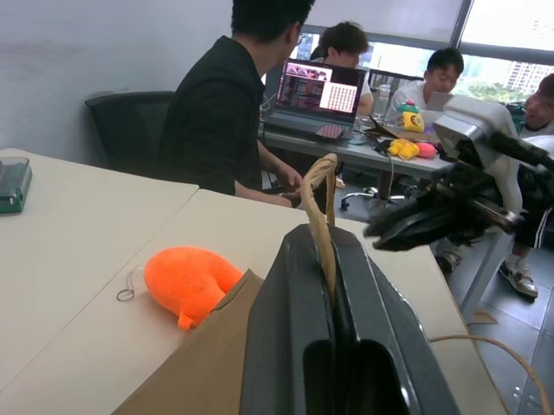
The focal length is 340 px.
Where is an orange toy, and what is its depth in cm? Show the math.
Pixel: (187, 278)
Endpoints: (162, 306), (209, 251)
Apparent size = √((209 - 162)² + (306 - 251)²) = 72 px
Actual size ≈ 7.6 cm
Distance = focal length · actual size / apparent size = 340 · 7.6 / 72 = 35.9 cm
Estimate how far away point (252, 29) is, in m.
0.843
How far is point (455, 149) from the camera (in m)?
0.248
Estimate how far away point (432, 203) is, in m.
0.262
